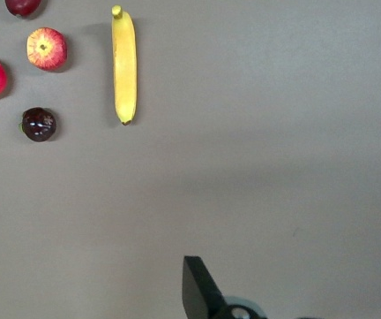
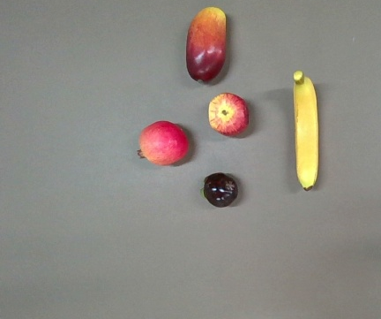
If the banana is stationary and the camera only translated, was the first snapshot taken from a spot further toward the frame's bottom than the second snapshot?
yes

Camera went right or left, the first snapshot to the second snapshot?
left

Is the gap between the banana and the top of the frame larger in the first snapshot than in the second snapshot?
no

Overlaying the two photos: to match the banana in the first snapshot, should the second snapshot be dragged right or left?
left

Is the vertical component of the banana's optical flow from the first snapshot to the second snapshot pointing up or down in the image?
down

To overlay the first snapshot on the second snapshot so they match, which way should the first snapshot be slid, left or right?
right

